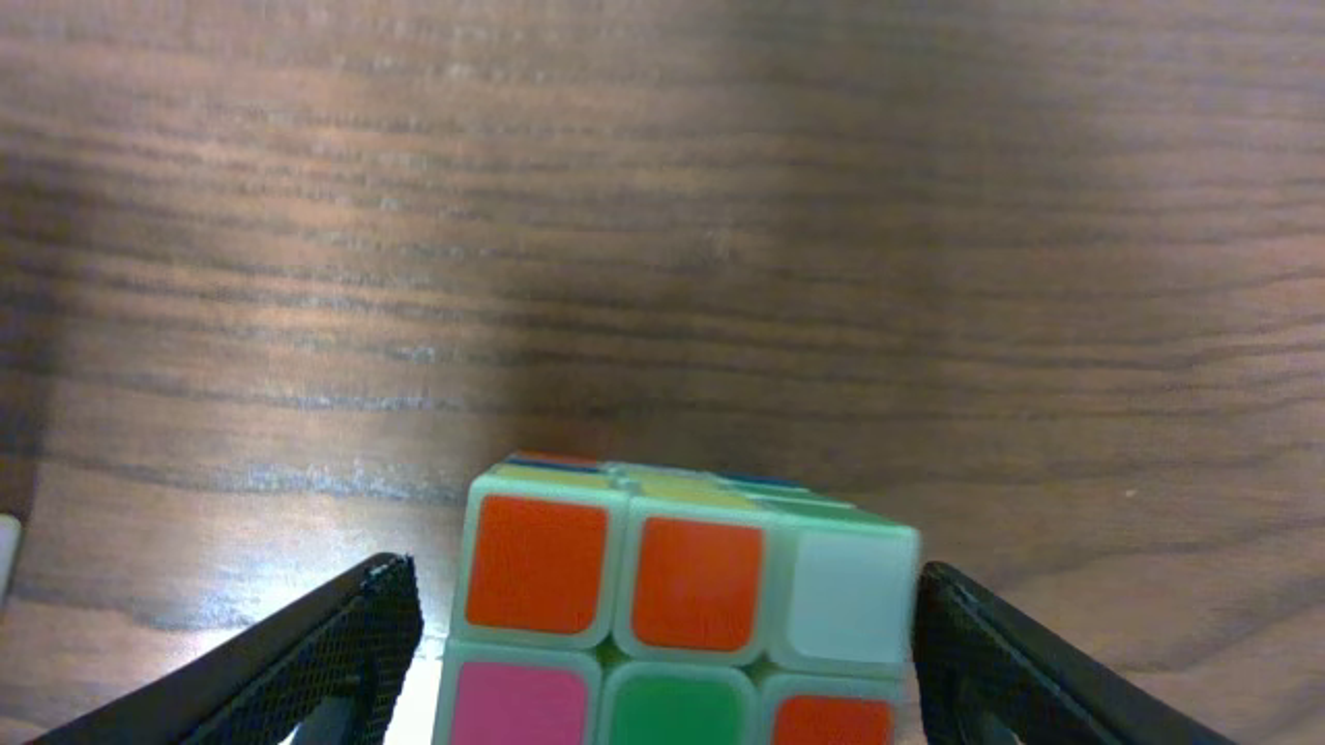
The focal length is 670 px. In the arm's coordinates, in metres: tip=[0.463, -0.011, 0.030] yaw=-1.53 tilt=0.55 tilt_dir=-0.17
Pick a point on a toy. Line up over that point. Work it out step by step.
Toy: at (688, 599)
Where the gripper would land: (655, 616)
Error right in the picture ≈ 0.002 m
Error up in the picture ≈ 0.006 m
Picture right, in the arm's axes = (cos(yaw), sin(yaw)) = (cos(-1.53), sin(-1.53)) = (0.041, -0.999)
Picture up, in the arm's axes = (-sin(yaw), cos(yaw)) = (0.999, 0.041)
Move = error right × picture right + error up × picture up = 0.002 × (0.041, -0.999) + 0.006 × (0.999, 0.041) = (0.006, -0.002) m
New position = tip + move = (0.463, -0.011) + (0.006, -0.002) = (0.469, -0.013) m
Length of the move = √(0.006² + (-0.002)²) = 0.006 m
Lined up before the move (within 0.02 m)? 0.006 < 0.02, so yes
